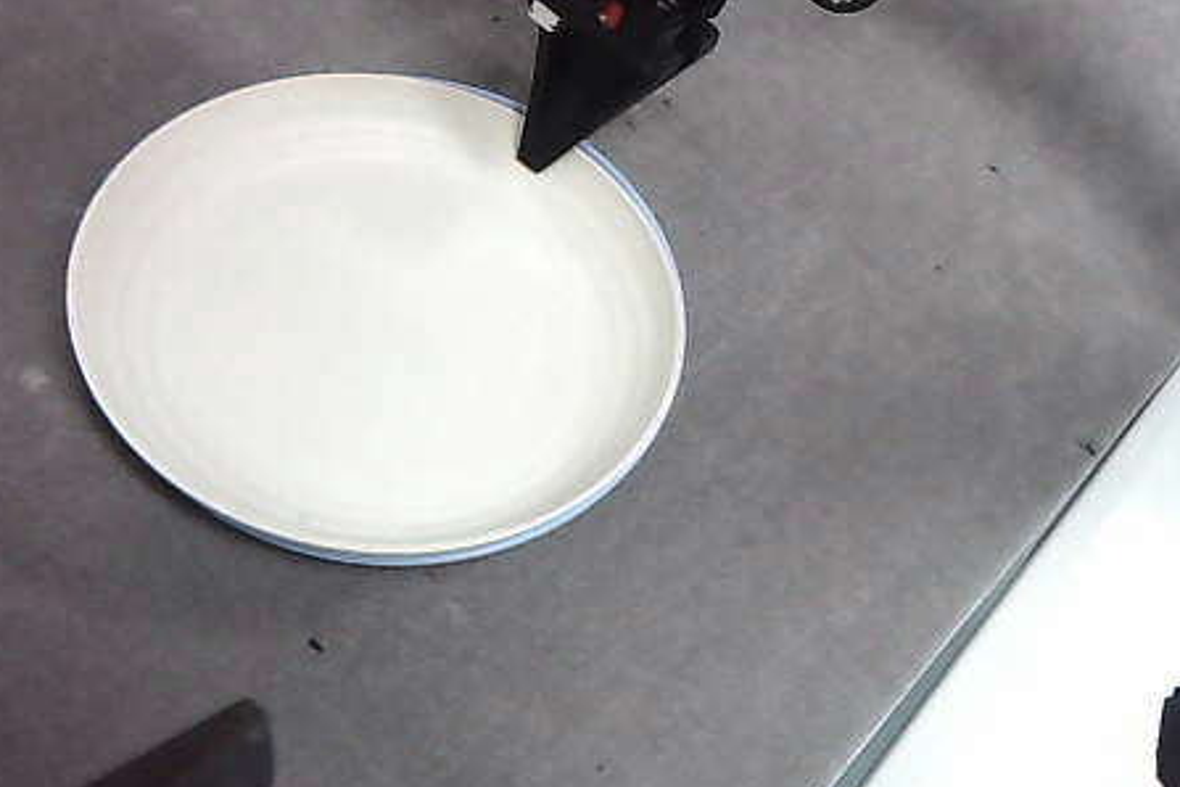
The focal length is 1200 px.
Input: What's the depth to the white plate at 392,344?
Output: Around 0.445m.
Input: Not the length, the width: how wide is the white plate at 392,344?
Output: 0.216m wide.
